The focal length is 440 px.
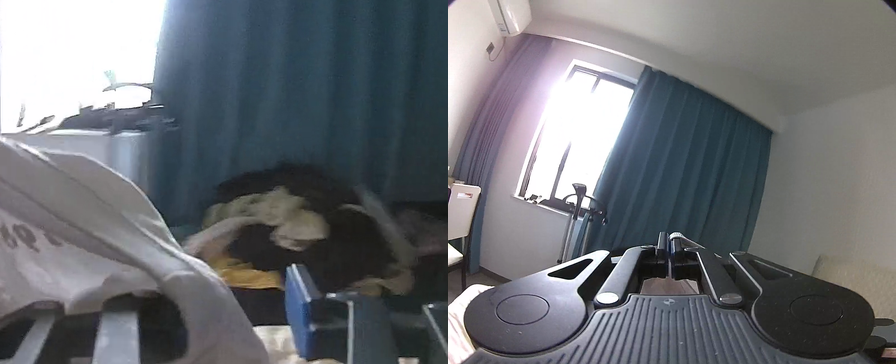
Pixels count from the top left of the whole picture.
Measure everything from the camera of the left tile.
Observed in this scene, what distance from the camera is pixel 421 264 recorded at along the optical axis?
4.738 ft

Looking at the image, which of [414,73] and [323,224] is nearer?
[323,224]

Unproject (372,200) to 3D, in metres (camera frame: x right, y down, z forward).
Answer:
(0.524, 0.065, 1.521)

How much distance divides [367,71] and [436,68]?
1.038 feet

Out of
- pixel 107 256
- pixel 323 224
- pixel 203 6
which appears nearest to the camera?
pixel 107 256

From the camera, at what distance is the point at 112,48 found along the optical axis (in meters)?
1.901

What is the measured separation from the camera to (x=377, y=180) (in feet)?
5.828

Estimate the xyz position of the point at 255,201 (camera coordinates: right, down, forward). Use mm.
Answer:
(118, 74, 1670)

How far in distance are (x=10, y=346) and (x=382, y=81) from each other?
1.818 m

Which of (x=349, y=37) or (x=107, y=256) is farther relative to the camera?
(x=349, y=37)

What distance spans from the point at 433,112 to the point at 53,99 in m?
1.704

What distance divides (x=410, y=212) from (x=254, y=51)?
35.67 inches

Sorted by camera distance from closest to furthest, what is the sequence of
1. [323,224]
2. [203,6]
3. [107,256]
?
1. [107,256]
2. [323,224]
3. [203,6]

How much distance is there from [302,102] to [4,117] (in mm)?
1340

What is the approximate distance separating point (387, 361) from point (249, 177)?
1.748 metres

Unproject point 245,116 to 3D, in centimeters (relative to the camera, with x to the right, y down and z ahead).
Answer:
(8.5, -25.7, 176.6)

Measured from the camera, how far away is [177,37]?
169.1 cm

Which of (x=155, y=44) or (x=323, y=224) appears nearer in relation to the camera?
(x=323, y=224)

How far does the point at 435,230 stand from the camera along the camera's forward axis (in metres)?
1.622

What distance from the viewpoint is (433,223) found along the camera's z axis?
1.657 m

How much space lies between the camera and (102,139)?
188.1cm

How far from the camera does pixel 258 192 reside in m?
1.722

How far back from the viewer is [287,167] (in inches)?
70.86
